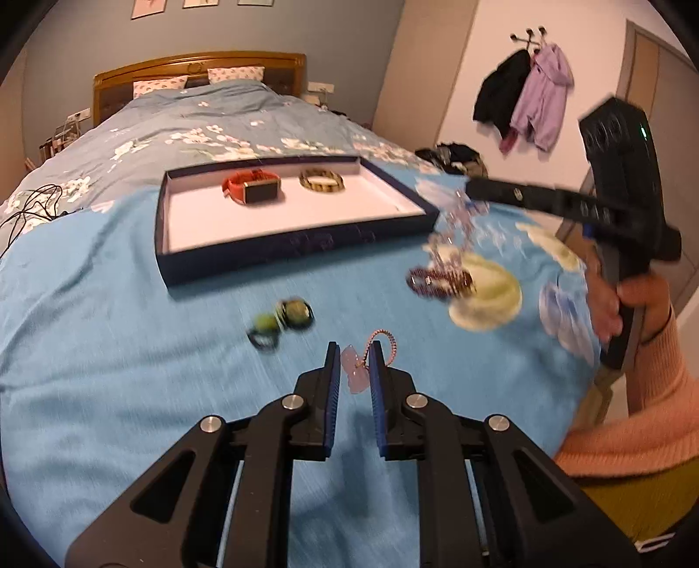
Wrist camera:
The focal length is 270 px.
**Question:** is pixel x=191, y=272 further away than 10 cm from cam
(yes/no)
**Answer:** yes

**Question:** Find the distance between pixel x=214, y=365 and the camera. Use cm. Round it.
**Answer:** 14 cm

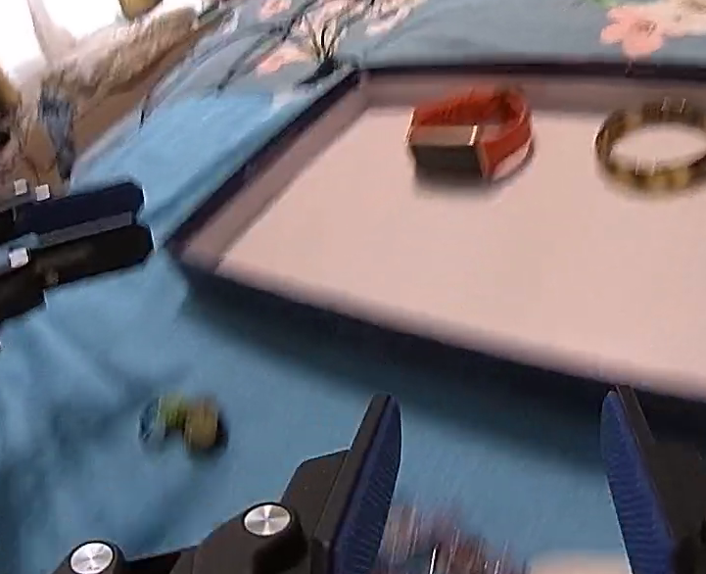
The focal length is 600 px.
**Question:** is pixel x=189, y=509 further away than 50 cm from cam
(yes/no)
**Answer:** no

**Question:** Find the distance between pixel x=340, y=7 and the camera. Use cm. Round it.
**Answer:** 101 cm

